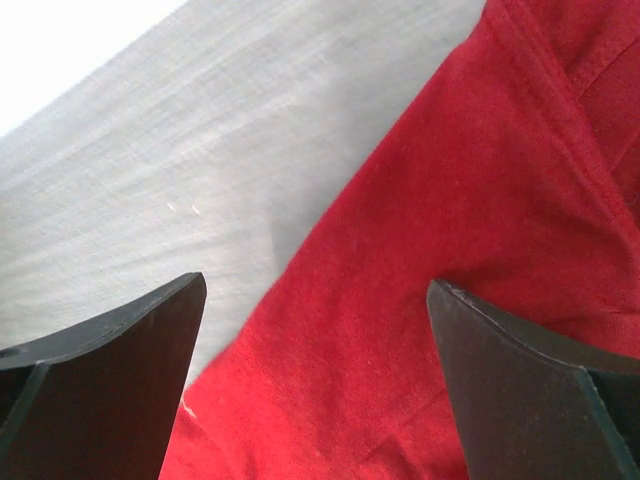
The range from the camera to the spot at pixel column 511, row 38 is 12.6 cm.
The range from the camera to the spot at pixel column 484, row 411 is 9.9 cm.
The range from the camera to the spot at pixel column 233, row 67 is 19.3 cm.
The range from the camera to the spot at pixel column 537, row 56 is 12.3 cm.
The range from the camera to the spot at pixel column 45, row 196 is 31.2 cm.
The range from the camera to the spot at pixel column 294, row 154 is 17.9 cm.
